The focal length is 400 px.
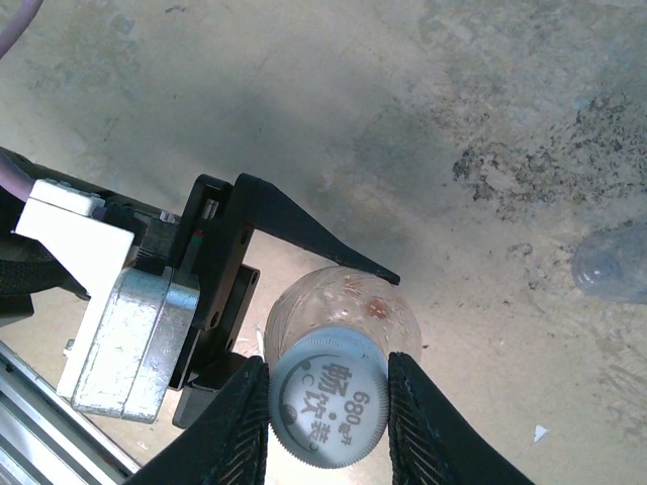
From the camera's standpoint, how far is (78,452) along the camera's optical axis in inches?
14.36

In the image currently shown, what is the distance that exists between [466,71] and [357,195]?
6.07 inches

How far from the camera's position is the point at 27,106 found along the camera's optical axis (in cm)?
41.1

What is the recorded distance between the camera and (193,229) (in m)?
0.166

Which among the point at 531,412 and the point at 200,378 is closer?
the point at 200,378

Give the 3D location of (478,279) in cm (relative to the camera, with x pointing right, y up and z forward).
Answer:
(13.4, -3.4, 34.2)

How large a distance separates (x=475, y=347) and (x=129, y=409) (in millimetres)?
294

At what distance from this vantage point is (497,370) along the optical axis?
33.2 centimetres

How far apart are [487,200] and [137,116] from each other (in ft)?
1.136

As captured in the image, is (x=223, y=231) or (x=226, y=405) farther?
(x=223, y=231)

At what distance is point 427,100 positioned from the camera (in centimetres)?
36.6

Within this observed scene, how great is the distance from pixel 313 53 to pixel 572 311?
33.1cm

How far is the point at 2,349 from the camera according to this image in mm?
386

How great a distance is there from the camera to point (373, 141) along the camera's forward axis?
36.6 centimetres

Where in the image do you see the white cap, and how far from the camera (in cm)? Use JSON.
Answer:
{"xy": [329, 394], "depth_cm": 9.1}

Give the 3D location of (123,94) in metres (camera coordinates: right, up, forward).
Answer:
(-0.203, 0.148, 0.400)

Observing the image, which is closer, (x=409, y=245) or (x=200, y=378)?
(x=200, y=378)

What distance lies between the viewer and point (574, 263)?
335mm
